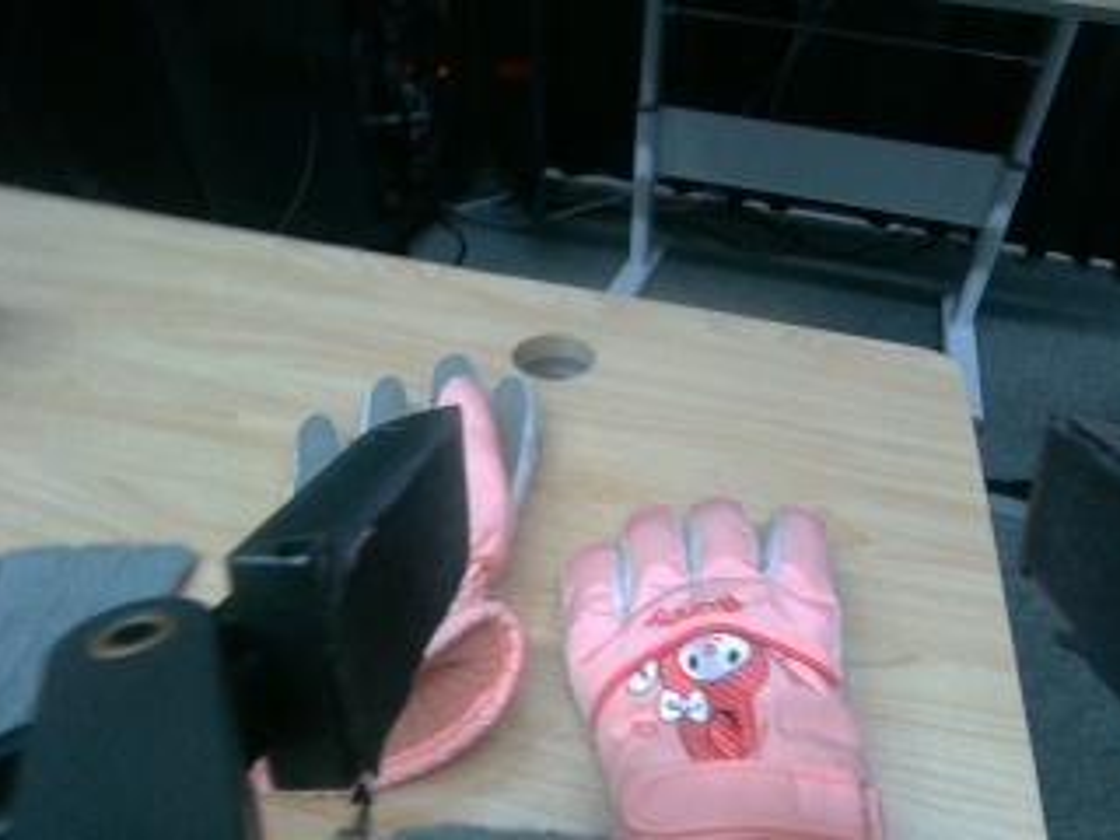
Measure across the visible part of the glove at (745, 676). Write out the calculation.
Actual size: about 8.7 cm
Edges: (584, 709), (838, 658)
Size in pixels = sqrt((838 - 584)^2 + (709 - 658)^2) = 259 px
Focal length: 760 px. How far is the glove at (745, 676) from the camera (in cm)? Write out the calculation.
Distance = focal length * actual size / size in pixels = 760 * 8.7 / 259 = 25.5 cm
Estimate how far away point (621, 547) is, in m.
0.315
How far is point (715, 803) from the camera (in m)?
0.210
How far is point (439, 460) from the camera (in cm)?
8.5
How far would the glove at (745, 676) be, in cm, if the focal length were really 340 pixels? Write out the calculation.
Distance = focal length * actual size / size in pixels = 340 * 8.7 / 259 = 11.4 cm
